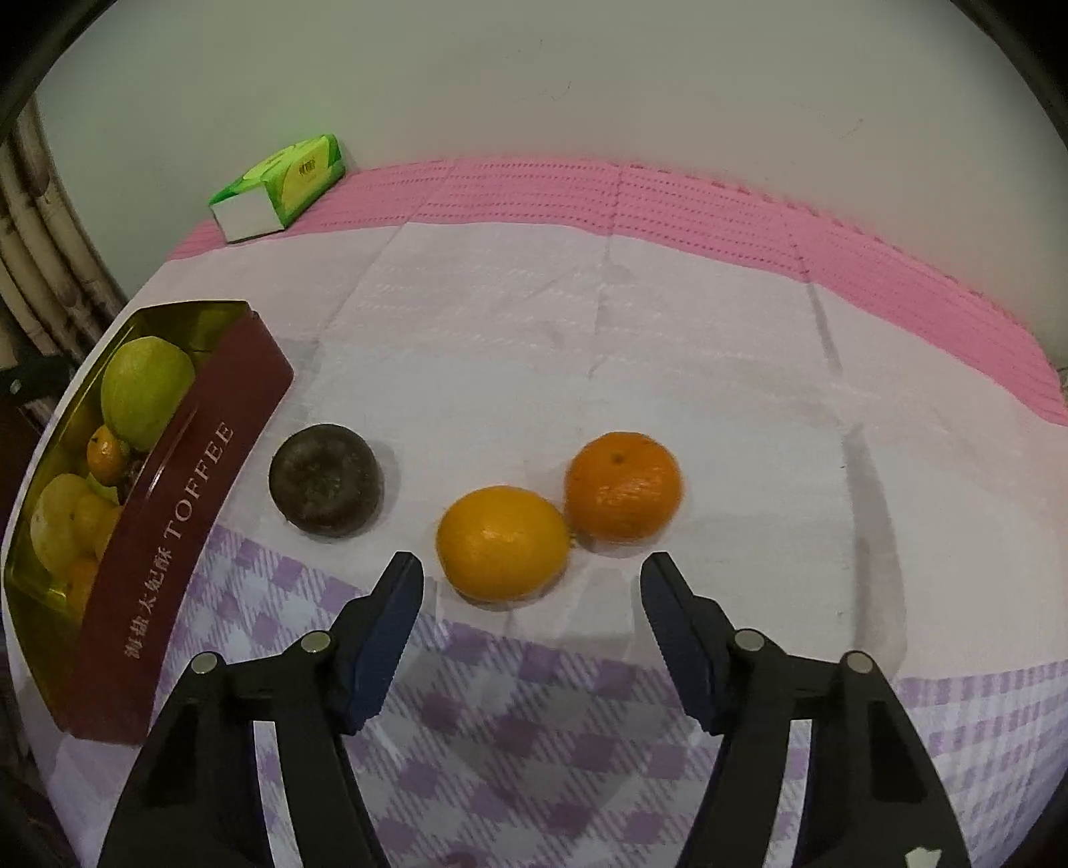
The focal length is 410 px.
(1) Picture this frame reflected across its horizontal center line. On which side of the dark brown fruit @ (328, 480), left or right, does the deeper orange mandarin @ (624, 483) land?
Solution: Right
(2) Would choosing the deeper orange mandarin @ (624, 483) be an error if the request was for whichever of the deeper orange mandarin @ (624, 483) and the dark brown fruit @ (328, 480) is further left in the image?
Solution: Yes
